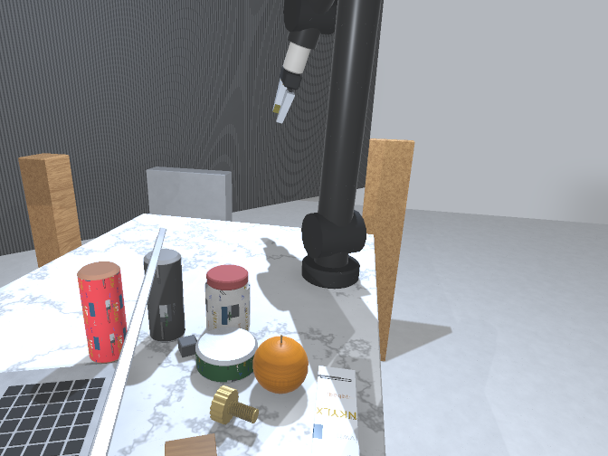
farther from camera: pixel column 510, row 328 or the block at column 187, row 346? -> pixel column 510, row 328
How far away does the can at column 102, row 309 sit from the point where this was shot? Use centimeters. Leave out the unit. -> 49.1
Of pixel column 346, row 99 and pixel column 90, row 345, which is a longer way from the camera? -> pixel column 346, row 99
